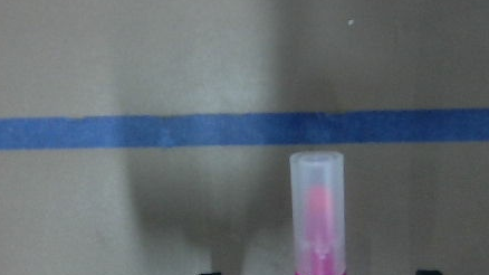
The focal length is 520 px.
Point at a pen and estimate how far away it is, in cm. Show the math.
Pixel: (317, 171)
Edge pixels: (296, 266), (344, 265)
Span in the image = sqrt((344 - 296)^2 + (266 - 265)^2) = 48 px
Physical span: about 1.5 cm
Distance = focal length * physical span / span in the image = 520 * 1.5 / 48 = 16.2 cm
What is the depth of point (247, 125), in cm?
16.0
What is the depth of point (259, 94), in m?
0.16
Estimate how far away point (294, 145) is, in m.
0.16
